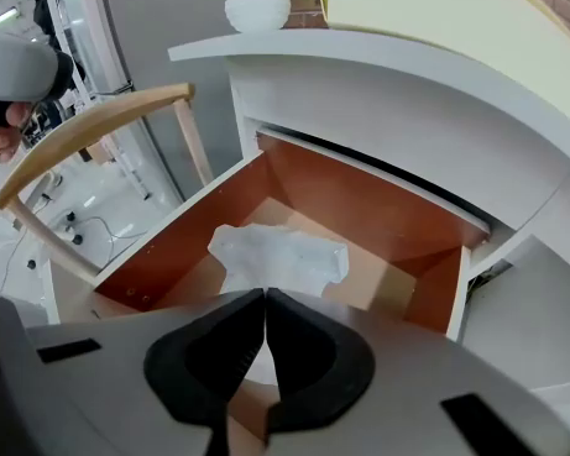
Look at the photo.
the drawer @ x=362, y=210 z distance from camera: 22.7 cm
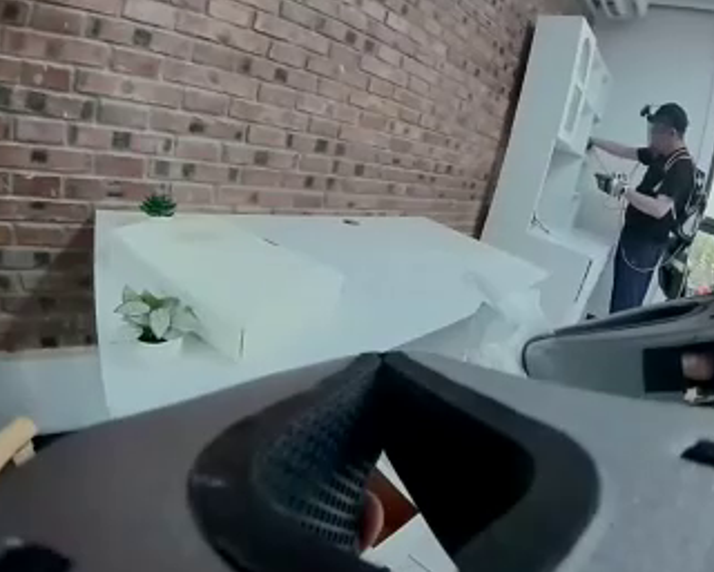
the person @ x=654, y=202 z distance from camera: 146.7 cm
